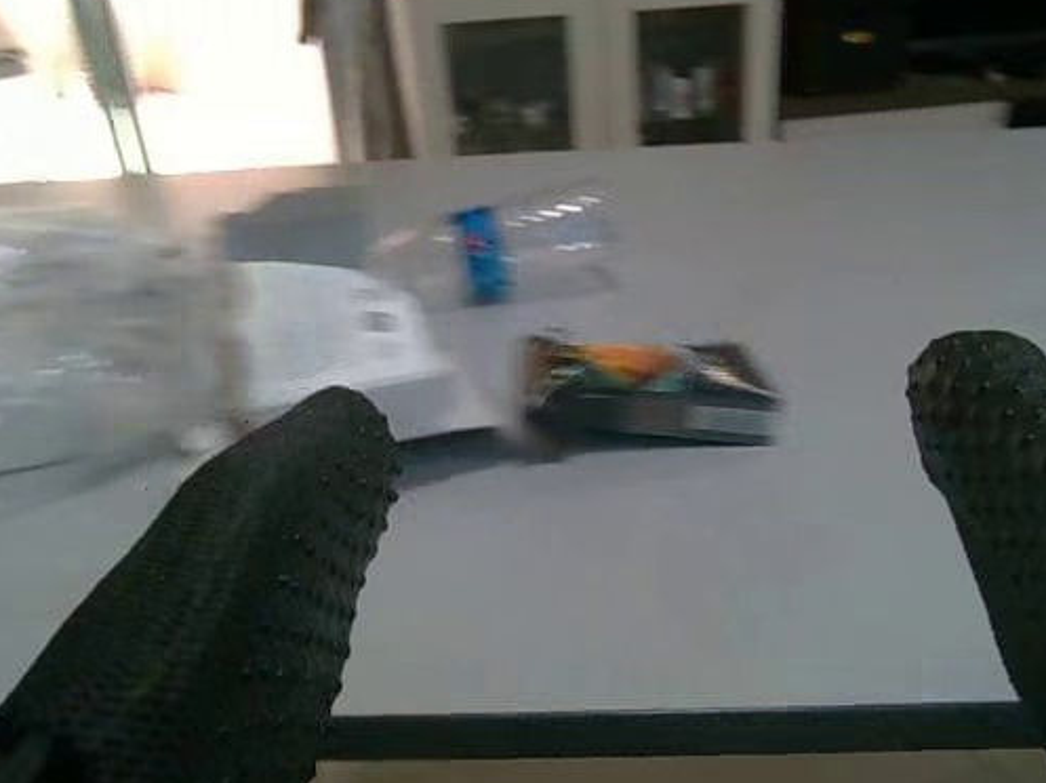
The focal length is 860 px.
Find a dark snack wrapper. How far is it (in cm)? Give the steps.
Position in the image: (647, 390)
Endpoints: (522, 383), (777, 395)
Size in the image = sqrt((777 - 522)**2 + (395 - 383)**2) = 255 px
Actual size ~ 9.4 cm
Depth = focal length * actual size / size in the image = 860 * 9.4 / 255 = 31.7 cm
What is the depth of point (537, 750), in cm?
21.8
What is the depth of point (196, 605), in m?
0.06
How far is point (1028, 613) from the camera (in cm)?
7.8
